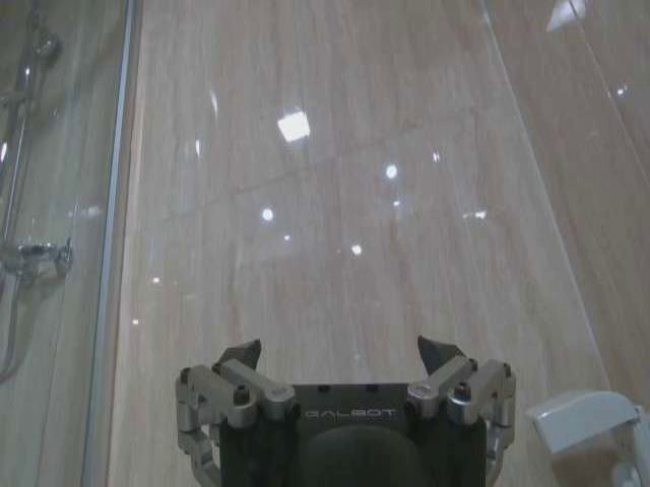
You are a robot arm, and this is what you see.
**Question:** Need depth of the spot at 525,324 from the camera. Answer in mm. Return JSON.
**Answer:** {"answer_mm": 621}

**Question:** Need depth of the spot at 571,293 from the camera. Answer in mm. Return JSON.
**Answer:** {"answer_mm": 599}

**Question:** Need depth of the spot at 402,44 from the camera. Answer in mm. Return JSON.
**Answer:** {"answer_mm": 828}

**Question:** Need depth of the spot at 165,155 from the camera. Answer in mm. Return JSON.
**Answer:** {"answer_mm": 979}

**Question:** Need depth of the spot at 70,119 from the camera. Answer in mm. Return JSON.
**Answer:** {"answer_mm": 1033}

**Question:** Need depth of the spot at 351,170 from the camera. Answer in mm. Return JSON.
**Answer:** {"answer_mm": 793}

